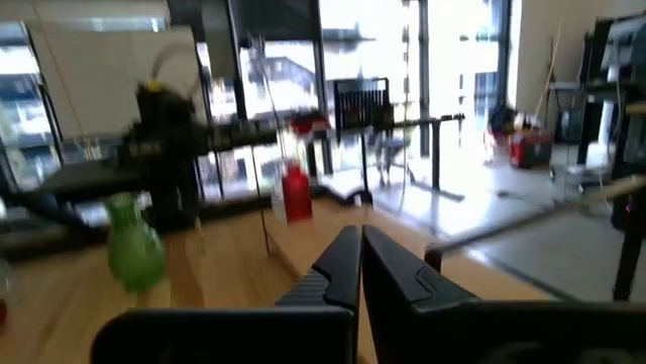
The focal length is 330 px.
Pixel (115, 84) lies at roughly 2.59 m from the camera.
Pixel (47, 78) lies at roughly 2.44 m from the camera.
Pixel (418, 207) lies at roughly 3.15 m from the camera.
